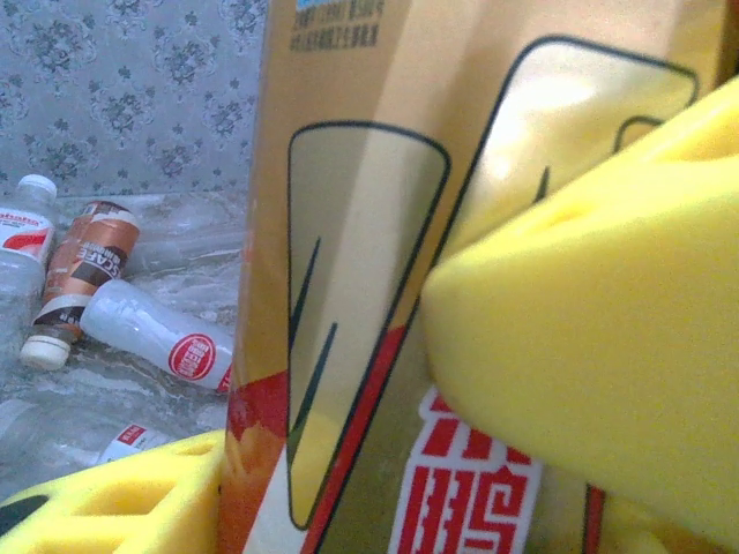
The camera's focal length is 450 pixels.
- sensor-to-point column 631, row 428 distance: 36 millimeters
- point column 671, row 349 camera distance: 32 millimeters
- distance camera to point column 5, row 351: 379 millimeters
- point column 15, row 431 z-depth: 315 millimeters
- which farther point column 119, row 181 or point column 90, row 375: Point column 119, row 181
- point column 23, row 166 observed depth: 478 millimeters
